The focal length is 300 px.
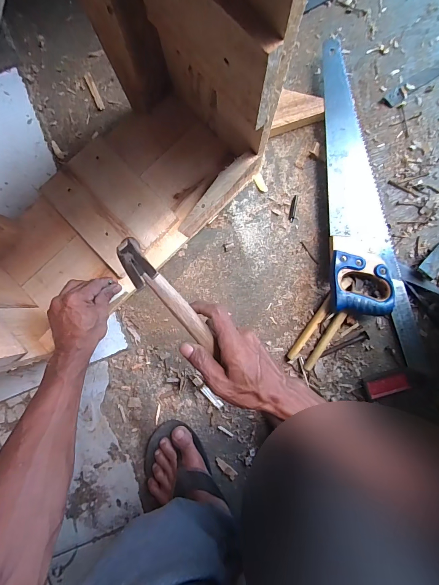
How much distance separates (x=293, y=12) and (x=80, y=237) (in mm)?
449

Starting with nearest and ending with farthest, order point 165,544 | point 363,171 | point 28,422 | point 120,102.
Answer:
point 165,544
point 28,422
point 363,171
point 120,102

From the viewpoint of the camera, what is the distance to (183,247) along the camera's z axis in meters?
0.563

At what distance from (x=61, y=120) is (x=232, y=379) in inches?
23.74

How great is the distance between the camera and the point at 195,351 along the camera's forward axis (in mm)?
338

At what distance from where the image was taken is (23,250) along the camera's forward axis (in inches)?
21.59

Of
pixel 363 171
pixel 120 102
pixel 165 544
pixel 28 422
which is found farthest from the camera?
pixel 120 102

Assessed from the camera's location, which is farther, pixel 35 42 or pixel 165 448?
pixel 35 42

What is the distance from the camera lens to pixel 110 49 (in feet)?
1.330

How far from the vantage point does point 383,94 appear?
54.7 cm

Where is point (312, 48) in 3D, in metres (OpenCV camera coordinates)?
(0.174, -0.454, 0.557)

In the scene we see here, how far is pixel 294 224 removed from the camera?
21.79 inches

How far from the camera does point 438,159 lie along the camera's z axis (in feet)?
1.766

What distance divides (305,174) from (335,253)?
0.532 feet

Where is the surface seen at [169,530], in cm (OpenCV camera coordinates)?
(-5.6, 26.3, 33.1)

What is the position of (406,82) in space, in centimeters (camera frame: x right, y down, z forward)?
(33.8, -38.1, 54.2)

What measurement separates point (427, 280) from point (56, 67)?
811 millimetres

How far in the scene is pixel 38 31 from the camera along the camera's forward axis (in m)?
0.598

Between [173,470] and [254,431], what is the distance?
0.516 ft

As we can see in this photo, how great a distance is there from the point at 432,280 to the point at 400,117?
0.301 m

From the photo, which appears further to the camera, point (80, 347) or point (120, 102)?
point (120, 102)

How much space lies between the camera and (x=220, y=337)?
32.9 centimetres

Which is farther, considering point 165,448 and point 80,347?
point 165,448
